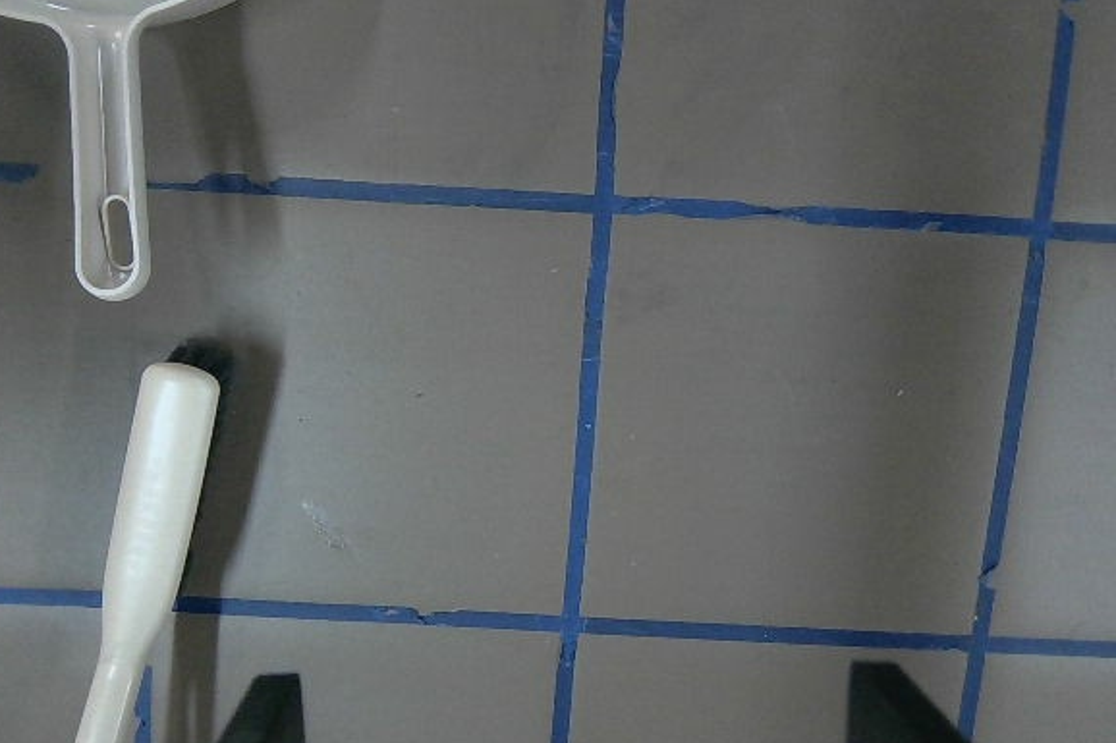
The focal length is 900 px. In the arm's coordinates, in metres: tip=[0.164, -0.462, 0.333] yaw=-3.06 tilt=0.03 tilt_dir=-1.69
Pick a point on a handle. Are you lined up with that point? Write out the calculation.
Handle: pixel (105, 93)
Going straight down, the gripper lands at: (522, 416)
Gap right in the picture ~ -0.187 m
Gap up in the picture ~ 0.163 m
Picture right, in the arm's axes = (cos(yaw), sin(yaw)) = (cos(-3.06), sin(-3.06)) = (-0.997, -0.082)
Picture up, in the arm's axes = (-sin(yaw), cos(yaw)) = (0.082, -0.997)
Move = gap right * picture right + gap up * picture up = -0.187 * (-0.997, -0.082) + 0.163 * (0.082, -0.997) = (0.200, -0.147) m
Target = tip + move = (0.164, -0.462) + (0.200, -0.147) = (0.364, -0.609) m
Length of the move = sqrt(0.200**2 + (-0.147)**2) = 0.248 m
Lined up (within 0.02 m)? 0.248 >= 0.02, so no
